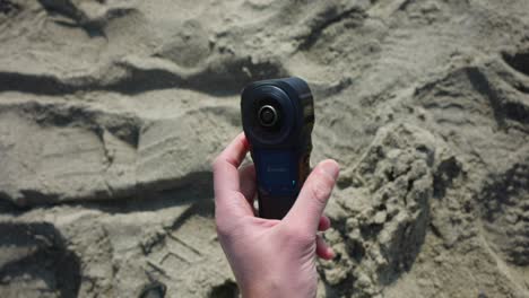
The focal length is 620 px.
Prompt: How far is the 360 degree camera at x=278, y=140 away from pixel x=161, y=226? I need it in cm. Return JSON.
Response: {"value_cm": 22.2}

Prompt: nearer the camera? pixel x=161, y=226 or the 360 degree camera at x=278, y=140
Return JSON.
Response: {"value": "360 degree camera at x=278, y=140"}

Prompt: distance from camera to pixel x=141, y=160? I need it in cm. Return JSON.
Response: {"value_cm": 71.1}

